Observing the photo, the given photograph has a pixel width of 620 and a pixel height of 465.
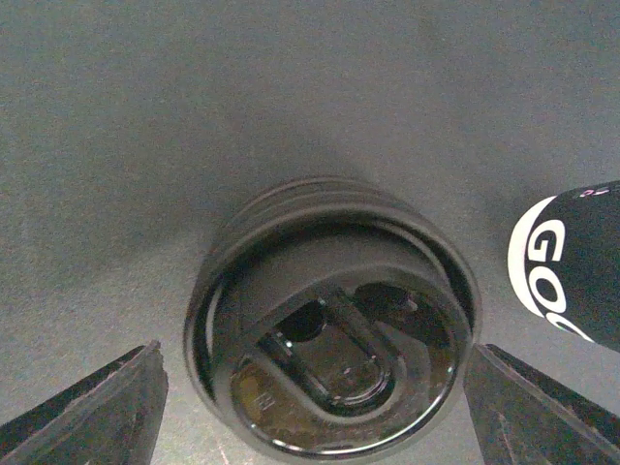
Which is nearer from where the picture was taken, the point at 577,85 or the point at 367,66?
the point at 367,66

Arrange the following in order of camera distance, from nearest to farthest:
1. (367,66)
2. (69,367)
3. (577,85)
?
(69,367) → (367,66) → (577,85)

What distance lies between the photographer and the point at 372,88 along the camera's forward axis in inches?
6.31

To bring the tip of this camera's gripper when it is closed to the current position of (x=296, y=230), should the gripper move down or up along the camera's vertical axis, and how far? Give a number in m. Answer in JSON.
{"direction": "up", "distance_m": 0.034}

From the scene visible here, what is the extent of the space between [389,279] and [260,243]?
3.3 centimetres

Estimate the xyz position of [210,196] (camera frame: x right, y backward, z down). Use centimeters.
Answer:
(-3.7, -14.6, -1.4)

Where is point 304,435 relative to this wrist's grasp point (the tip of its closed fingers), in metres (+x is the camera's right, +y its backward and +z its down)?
(-0.003, -0.009, 0.023)

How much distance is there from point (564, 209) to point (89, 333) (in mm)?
190

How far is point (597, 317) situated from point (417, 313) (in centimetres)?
8.4

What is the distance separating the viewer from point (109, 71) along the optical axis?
13.7cm

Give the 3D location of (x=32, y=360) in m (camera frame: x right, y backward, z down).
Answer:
(-0.097, -0.133, 0.045)

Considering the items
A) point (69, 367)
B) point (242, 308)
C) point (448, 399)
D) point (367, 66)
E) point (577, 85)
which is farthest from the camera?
point (577, 85)

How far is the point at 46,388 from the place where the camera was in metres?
0.134

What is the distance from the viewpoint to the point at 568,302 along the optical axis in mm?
145

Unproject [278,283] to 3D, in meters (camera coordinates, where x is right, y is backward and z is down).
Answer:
(-0.006, -0.086, 0.011)

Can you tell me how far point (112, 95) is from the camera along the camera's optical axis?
0.138m

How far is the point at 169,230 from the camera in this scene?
143mm

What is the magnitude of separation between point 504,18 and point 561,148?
0.221 ft

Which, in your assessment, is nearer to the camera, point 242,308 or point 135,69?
point 242,308

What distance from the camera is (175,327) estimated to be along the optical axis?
0.473 feet

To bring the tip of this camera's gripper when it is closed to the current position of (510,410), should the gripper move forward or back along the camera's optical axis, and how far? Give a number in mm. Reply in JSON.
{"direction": "back", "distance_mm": 23}

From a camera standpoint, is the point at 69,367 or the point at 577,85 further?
the point at 577,85

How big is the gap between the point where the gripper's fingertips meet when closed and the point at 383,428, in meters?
0.034

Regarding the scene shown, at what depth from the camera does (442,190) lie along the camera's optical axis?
0.553 feet

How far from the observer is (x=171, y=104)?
142 millimetres

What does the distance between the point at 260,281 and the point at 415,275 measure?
0.123ft

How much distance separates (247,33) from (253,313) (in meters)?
0.117
